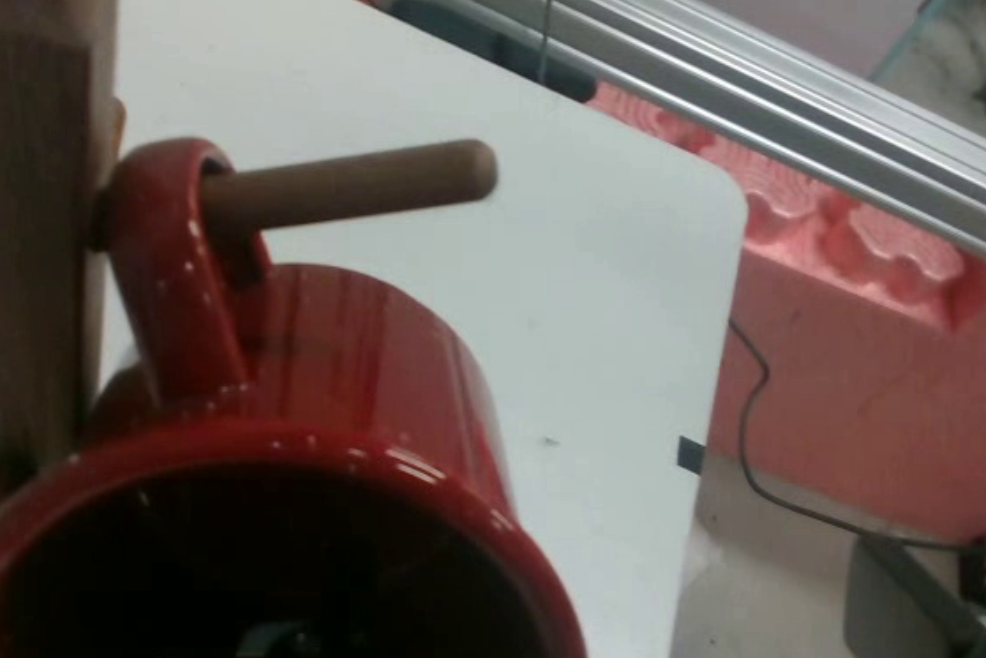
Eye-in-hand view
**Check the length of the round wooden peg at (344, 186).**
The longest visible dimension of the round wooden peg at (344, 186) is 4.3 centimetres.

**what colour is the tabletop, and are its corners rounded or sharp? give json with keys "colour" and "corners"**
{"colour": "white", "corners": "rounded"}

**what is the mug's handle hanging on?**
the mug's handle is hanging on a wooden peg that sticks out from a wooden post.

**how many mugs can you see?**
just one

